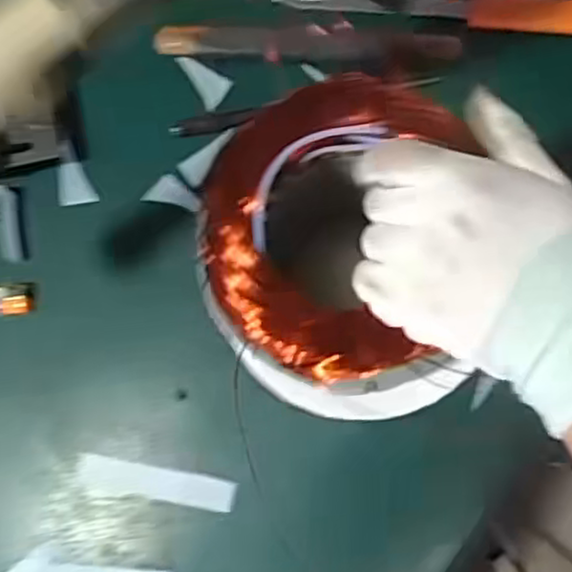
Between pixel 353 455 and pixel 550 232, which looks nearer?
pixel 550 232

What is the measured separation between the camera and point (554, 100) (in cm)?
52.8

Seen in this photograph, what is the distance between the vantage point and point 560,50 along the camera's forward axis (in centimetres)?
52.2

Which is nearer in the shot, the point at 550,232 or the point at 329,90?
the point at 550,232

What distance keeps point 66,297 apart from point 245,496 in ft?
0.644

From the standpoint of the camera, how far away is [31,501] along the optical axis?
1.692ft

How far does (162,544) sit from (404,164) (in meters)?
0.330

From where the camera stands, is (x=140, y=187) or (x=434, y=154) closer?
(x=434, y=154)

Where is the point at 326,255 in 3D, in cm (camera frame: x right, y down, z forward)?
(2.9, -2.2, 49.6)

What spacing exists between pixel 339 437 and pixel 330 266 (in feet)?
0.392

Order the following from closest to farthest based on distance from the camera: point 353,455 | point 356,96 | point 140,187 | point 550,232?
point 550,232 < point 356,96 < point 353,455 < point 140,187

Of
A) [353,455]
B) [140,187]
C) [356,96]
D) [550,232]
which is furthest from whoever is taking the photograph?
[140,187]

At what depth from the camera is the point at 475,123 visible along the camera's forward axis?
335mm

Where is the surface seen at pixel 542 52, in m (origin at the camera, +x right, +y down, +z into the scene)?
(0.198, -0.180, 0.525)

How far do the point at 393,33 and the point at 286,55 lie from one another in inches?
3.35

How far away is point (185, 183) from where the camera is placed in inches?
21.37

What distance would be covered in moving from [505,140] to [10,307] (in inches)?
14.80

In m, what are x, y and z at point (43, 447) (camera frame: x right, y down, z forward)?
(-0.172, 0.114, 0.523)

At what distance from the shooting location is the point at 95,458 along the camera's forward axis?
0.519 meters

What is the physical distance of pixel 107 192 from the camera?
548 mm

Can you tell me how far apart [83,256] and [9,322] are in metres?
0.071

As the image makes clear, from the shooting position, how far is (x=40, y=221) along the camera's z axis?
0.544 metres

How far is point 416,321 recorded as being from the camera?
30.8 cm
